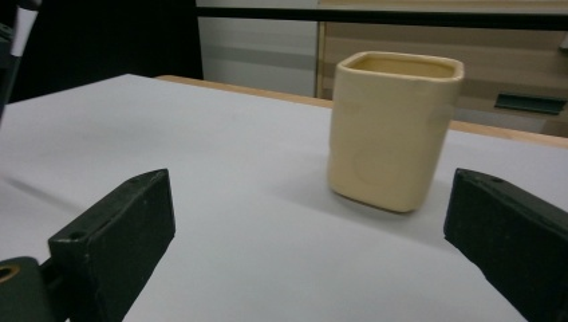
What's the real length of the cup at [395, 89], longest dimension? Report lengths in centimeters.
About 13 centimetres.
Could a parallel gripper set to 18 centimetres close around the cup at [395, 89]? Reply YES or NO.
YES.
